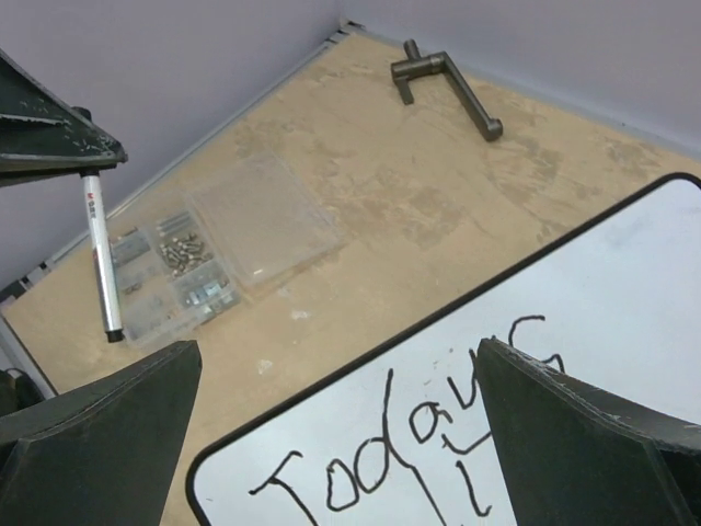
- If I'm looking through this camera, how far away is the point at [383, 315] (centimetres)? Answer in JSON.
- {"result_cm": 52.7}
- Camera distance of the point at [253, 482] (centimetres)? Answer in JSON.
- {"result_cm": 29.1}
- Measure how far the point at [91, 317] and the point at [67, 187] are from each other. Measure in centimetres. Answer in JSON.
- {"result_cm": 21.4}
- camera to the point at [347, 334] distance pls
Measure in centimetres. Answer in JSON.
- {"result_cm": 52.1}
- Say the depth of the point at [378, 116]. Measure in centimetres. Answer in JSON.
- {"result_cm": 70.7}
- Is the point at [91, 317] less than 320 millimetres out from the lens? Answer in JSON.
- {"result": false}
